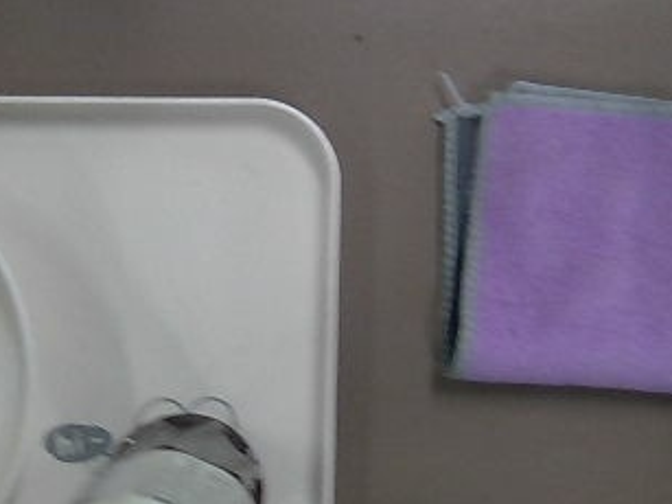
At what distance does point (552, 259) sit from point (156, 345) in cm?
16.0

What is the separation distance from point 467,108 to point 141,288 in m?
0.149

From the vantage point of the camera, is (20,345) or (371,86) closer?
(20,345)

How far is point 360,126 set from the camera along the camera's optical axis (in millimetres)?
410

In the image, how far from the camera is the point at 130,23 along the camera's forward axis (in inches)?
16.00

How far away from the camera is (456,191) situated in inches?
16.27

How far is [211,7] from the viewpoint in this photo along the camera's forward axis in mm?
410

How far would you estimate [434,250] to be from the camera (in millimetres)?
411

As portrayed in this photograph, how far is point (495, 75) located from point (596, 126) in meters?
0.044

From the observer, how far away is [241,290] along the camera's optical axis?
40.1 cm

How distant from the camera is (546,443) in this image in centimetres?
40.9

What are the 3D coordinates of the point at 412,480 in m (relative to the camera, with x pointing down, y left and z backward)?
(0.091, -0.030, -0.403)

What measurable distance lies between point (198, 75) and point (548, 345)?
6.88 inches

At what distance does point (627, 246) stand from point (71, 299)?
21.9 centimetres

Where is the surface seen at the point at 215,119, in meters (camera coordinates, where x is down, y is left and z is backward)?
(-0.053, 0.048, -0.403)

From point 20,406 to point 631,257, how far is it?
246mm

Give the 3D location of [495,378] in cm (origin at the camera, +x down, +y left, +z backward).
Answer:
(5.0, -6.3, -40.7)

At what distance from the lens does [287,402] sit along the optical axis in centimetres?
40.0

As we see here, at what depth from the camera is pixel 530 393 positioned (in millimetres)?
409

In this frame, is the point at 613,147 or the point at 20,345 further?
the point at 613,147
